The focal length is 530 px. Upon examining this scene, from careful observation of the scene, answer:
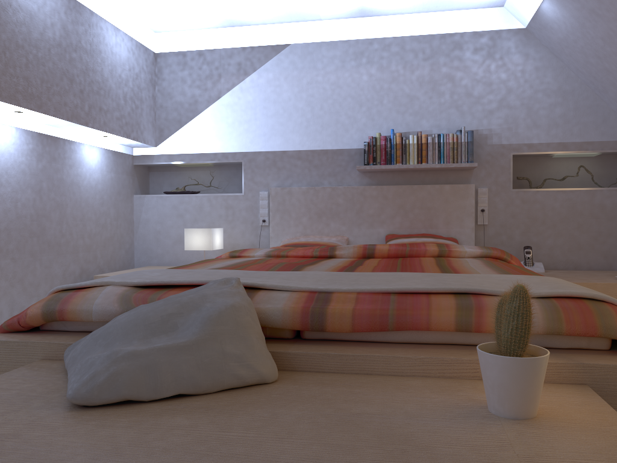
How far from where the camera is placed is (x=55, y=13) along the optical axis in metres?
3.38

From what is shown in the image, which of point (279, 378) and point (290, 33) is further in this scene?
point (290, 33)

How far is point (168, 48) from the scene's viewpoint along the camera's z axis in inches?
185

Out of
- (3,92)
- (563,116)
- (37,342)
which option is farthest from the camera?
(563,116)

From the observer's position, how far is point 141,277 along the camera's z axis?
1871 mm

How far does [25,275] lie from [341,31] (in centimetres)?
302

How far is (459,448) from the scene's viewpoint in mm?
946

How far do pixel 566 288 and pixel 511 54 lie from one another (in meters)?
3.16

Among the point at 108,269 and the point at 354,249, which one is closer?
the point at 354,249

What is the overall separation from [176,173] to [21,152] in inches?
68.4

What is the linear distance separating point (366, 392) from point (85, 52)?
3374mm

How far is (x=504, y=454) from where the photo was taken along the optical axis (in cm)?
92

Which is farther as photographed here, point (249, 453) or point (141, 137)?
point (141, 137)

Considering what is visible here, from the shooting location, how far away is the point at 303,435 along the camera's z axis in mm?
1005

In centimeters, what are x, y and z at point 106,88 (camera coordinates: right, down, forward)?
(-149, -106, 396)

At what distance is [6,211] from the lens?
3271 millimetres

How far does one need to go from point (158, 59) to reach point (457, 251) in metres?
3.14

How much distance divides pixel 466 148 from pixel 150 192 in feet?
9.50

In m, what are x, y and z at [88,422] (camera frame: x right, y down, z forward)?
(-0.44, 0.38, 1.08)

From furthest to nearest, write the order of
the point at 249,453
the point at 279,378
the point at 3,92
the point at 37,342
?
1. the point at 3,92
2. the point at 37,342
3. the point at 279,378
4. the point at 249,453

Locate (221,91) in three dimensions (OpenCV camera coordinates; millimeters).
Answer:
(-753, -1207, 4622)

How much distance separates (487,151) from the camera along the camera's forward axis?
4.23 metres

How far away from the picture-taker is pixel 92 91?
3779 mm
